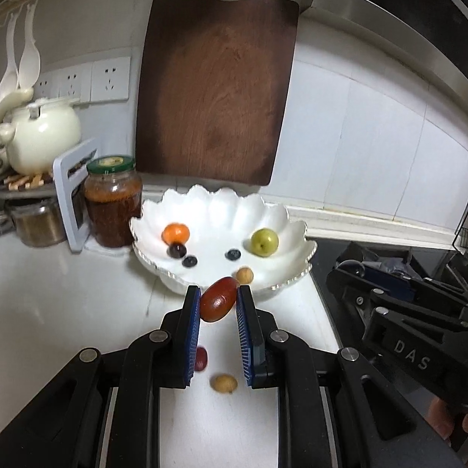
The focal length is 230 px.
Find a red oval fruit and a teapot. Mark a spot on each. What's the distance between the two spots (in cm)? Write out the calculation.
Red oval fruit: at (217, 304), depth ~ 11.5 cm
Teapot: at (43, 137), depth ~ 27.4 cm
Difference across the image ~ 33.8 cm
Depth difference = 27.4 - 11.5 = 15.9 cm
Straight-line distance = sqrt(difference across the image**2 + depth difference**2) = sqrt(33.8**2 + 15.9**2) = 37.4 cm
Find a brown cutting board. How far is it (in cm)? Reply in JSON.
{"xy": [216, 88], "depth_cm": 35.3}
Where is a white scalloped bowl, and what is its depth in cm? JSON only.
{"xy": [291, 236], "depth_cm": 39.9}
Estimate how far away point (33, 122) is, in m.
0.25
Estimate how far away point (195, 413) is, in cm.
18.0
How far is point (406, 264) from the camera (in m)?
0.34
